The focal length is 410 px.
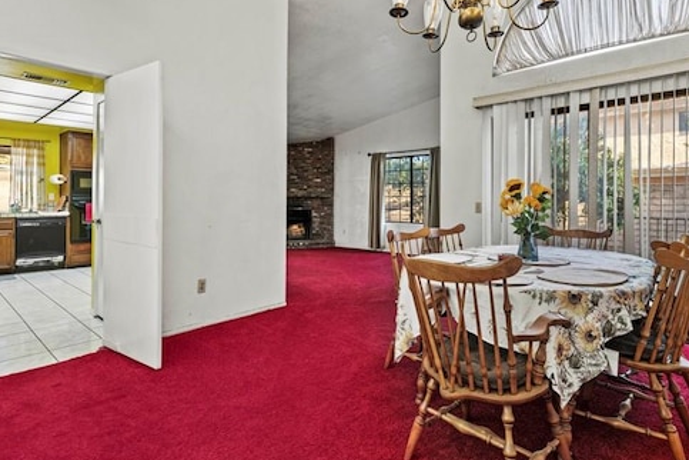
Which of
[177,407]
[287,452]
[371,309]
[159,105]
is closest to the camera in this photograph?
[287,452]

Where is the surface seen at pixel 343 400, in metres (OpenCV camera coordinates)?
(0.00, 0.91, 2.26)

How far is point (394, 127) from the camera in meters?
8.21

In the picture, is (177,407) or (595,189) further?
(595,189)

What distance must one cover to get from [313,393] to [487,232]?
2.40 m

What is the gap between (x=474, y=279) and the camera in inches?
55.0

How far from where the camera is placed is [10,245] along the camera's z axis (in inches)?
236

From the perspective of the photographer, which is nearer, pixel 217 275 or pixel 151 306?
pixel 151 306

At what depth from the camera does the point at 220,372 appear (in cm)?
265

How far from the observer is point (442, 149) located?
426 cm

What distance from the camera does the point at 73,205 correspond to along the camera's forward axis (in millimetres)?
6387

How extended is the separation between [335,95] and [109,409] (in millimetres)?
5607

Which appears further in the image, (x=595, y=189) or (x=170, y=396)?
(x=595, y=189)

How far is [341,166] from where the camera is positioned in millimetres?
9195

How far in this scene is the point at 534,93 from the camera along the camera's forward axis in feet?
11.4

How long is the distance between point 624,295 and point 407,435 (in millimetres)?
1132

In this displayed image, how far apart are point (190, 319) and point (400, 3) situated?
9.31 feet

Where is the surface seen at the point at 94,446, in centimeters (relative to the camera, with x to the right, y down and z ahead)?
(-108, 93, 191)

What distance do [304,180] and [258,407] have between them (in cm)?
743

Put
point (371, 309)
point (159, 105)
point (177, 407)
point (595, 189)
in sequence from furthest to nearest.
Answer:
1. point (371, 309)
2. point (595, 189)
3. point (159, 105)
4. point (177, 407)

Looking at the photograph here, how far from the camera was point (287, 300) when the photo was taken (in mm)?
4422

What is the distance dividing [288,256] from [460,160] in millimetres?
4509

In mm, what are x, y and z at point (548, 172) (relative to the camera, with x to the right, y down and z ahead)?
(1827, -521, 3536)
